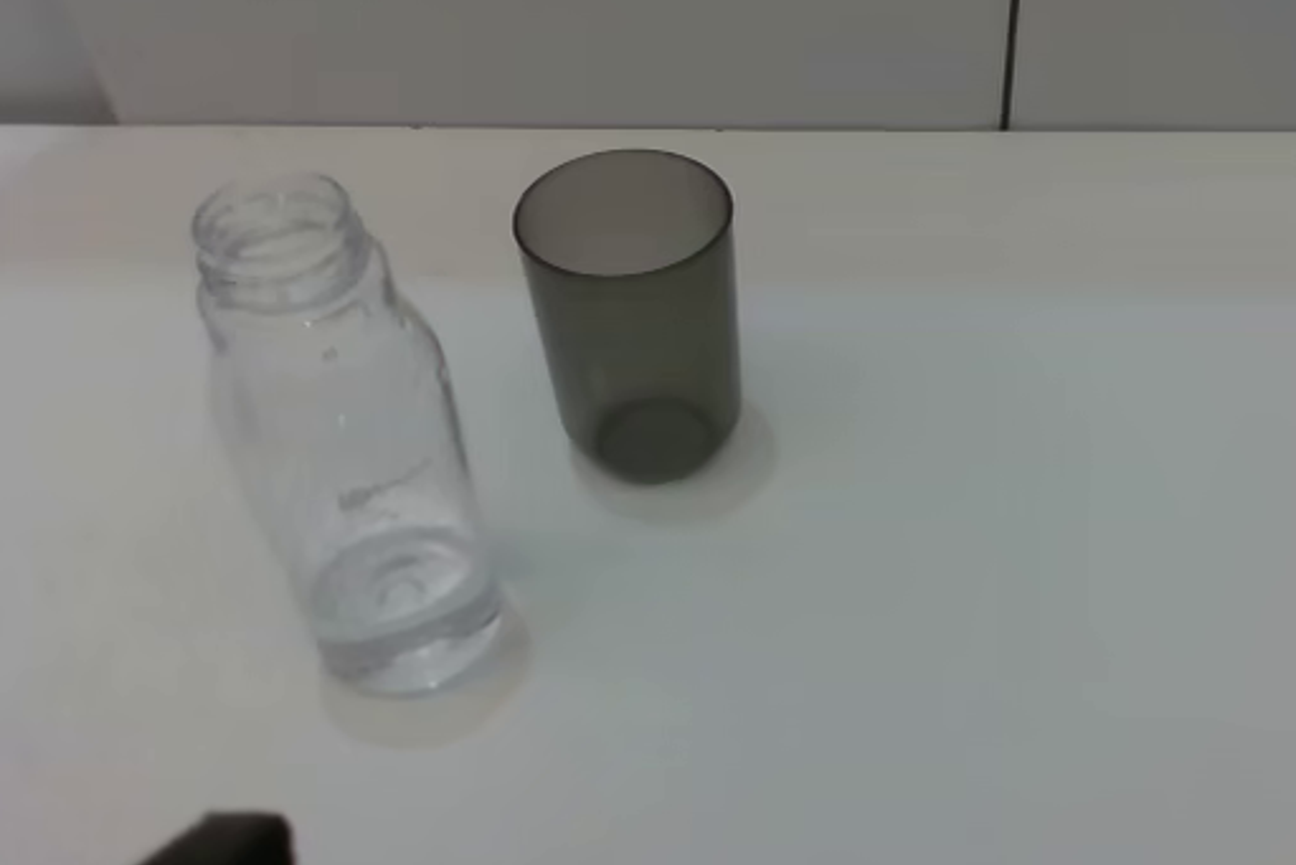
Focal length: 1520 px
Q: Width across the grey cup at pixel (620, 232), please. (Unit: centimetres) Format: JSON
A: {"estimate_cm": 7}
